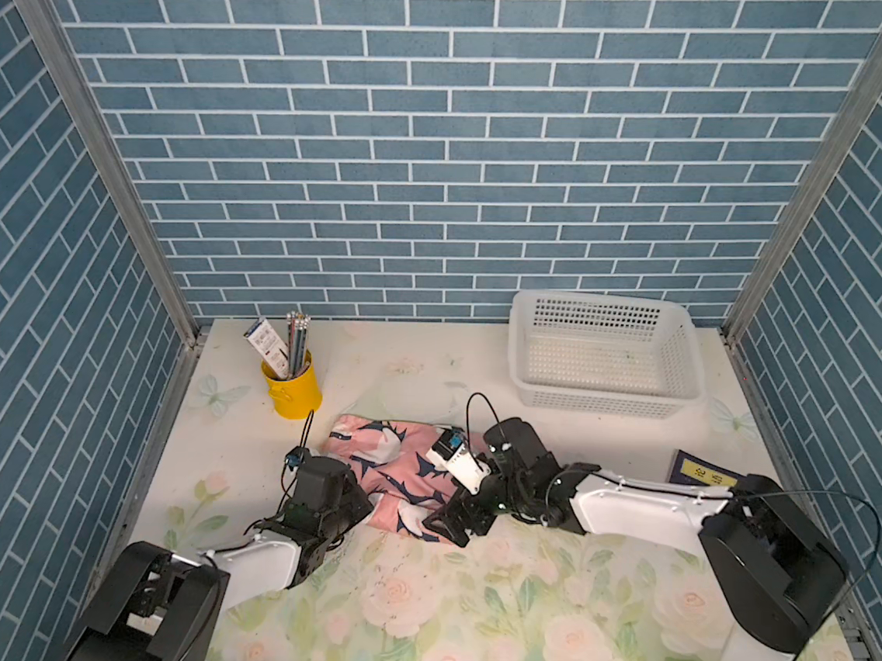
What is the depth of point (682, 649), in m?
0.815
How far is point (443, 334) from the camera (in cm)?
124.6
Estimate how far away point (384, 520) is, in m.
0.907
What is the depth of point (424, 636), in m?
0.836
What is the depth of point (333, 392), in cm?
112.6
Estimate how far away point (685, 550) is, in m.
0.548
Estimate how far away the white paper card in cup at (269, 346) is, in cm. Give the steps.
Physical size ≈ 10.8 cm
Edge pixels: (250, 322), (288, 369)
Size in pixels = sqrt((288 - 250)^2 + (369 - 322)^2) = 60 px
Focal length ≈ 570 px
Depth = focal length * physical size / size in pixels = 570 * 10.8 / 60 = 102.6 cm
